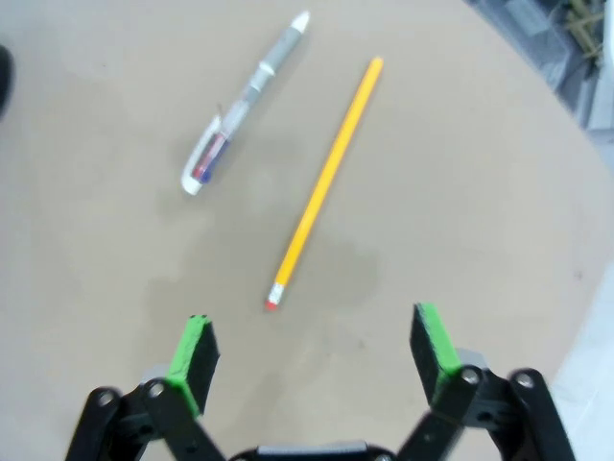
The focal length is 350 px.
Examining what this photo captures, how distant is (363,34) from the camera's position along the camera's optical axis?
0.220m

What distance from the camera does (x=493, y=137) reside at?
0.258 m

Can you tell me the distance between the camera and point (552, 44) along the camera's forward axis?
1145mm

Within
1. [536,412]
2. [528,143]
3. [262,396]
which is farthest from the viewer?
[528,143]

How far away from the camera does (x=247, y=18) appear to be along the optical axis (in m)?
0.200

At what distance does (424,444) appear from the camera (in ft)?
0.222

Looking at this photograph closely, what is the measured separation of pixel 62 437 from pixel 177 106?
0.274 m

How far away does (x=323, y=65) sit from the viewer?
0.712 ft

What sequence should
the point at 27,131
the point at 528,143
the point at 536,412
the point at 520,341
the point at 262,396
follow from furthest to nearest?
1. the point at 520,341
2. the point at 528,143
3. the point at 262,396
4. the point at 27,131
5. the point at 536,412

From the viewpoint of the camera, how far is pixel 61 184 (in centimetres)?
18.5

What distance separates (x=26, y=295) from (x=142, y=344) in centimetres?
9.4

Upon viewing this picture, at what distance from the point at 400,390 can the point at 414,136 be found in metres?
0.204

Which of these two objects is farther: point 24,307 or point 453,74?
point 453,74

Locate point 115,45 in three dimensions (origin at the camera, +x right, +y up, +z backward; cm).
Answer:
(-12.7, 12.8, -18.1)

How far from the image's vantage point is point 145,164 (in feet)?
0.650

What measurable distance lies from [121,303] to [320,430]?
18.2 cm

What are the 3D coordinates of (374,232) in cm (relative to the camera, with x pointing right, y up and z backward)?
(4.7, 0.5, -24.1)

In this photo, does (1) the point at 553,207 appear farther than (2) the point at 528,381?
Yes

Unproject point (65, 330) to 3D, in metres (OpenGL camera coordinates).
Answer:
(-0.168, -0.063, -0.196)

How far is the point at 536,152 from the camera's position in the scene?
0.273 meters

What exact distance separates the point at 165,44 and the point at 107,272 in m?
0.153

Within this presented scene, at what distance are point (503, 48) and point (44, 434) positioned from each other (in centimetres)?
52.7

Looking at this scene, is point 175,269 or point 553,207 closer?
point 175,269
